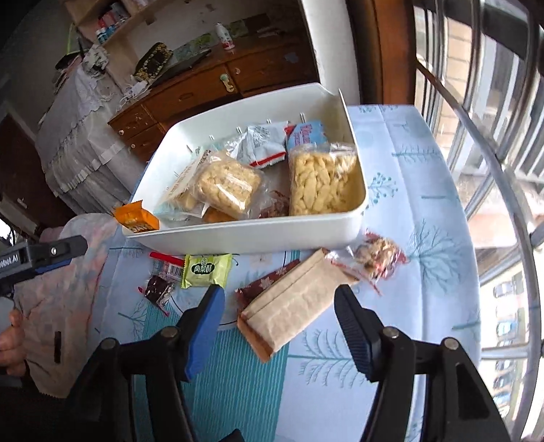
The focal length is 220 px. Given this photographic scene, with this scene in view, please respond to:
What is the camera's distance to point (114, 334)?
0.932 ft

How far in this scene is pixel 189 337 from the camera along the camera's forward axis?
0.072 metres

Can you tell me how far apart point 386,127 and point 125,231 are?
44.1cm

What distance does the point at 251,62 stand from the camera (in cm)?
67.4

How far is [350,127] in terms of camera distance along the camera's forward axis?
0.716 ft

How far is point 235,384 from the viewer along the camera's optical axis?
0.660 feet

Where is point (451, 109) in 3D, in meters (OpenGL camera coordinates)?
(0.519, 0.338, -0.427)

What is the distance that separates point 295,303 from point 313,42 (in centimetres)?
55.4

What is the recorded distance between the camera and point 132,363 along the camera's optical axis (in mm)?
56

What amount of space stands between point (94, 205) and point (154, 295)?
1.841 metres

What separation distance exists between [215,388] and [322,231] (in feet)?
0.728

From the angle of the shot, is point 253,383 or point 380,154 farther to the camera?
point 380,154

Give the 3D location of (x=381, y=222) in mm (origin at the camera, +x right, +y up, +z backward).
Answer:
(132, -1, -246)

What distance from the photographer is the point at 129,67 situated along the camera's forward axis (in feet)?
3.207

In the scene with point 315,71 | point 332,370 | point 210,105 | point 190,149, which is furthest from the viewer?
point 210,105

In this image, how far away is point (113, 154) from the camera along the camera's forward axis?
111.5 cm

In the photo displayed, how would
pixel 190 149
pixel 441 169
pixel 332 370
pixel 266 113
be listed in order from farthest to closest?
pixel 190 149 > pixel 266 113 > pixel 441 169 > pixel 332 370

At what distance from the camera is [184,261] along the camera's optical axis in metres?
0.305

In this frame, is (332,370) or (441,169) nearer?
(332,370)

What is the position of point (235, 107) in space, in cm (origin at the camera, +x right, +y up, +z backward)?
(-6.4, 19.3, -34.0)

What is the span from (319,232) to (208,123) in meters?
0.301

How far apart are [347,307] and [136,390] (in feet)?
1.177
